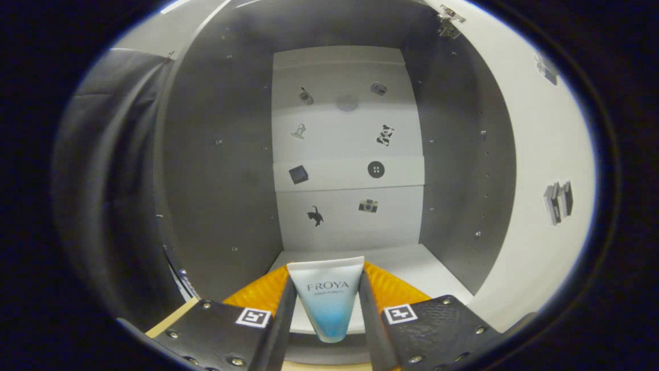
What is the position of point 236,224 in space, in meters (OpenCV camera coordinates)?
(-0.134, 0.063, 0.241)

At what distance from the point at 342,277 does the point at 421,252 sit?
32.7cm

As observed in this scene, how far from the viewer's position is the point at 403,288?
0.289ft

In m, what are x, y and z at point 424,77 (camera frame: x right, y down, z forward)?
(0.203, -0.265, 0.295)

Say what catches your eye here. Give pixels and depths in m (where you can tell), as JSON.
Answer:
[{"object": "white-and-blue squeeze tube", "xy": [326, 297], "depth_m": 0.111}, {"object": "white back panel", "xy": [348, 148], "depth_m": 0.402}, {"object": "cabinet door", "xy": [534, 166]}, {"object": "dark cloth wall", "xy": [107, 166]}, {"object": "white cabinet floor", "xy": [408, 268], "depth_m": 0.304}, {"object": "open cabinet", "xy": [221, 166], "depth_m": 0.214}]

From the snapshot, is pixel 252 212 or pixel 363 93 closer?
pixel 252 212

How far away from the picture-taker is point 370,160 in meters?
0.399

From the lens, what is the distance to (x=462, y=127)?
22.2 cm

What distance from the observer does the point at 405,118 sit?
0.385 meters

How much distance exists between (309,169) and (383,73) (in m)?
0.338

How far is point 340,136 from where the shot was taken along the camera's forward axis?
1.313ft

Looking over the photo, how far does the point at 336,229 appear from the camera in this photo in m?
0.421

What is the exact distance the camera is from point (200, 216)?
0.543 ft

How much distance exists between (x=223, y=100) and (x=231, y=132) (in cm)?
5.8

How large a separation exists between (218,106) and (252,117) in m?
0.109

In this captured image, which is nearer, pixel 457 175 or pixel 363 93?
pixel 457 175

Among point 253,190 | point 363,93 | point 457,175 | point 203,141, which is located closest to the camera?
point 203,141

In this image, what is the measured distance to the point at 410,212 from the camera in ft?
1.330
